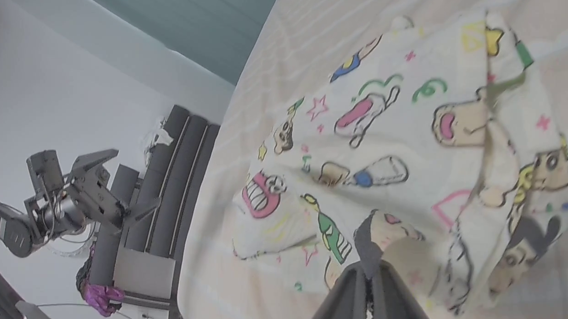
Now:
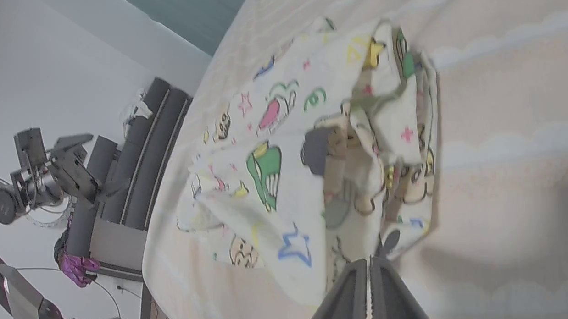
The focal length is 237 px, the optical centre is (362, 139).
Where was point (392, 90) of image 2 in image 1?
[516, 77]
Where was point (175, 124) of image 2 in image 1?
[197, 152]
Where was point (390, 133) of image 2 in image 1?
[520, 121]
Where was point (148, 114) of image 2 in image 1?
[169, 141]
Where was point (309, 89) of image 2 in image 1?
[419, 81]
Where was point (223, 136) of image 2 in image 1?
[287, 146]
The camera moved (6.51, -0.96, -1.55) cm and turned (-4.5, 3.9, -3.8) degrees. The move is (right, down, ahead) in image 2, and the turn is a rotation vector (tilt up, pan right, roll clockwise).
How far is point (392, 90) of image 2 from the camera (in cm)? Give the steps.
In image 1: (516, 77)
Lens distortion: too large to triangulate
Estimated depth ≈ 13.6 cm
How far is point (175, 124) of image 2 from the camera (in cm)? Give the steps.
In image 1: (197, 152)
Lens distortion: too large to triangulate
Estimated depth ≈ 167.5 cm
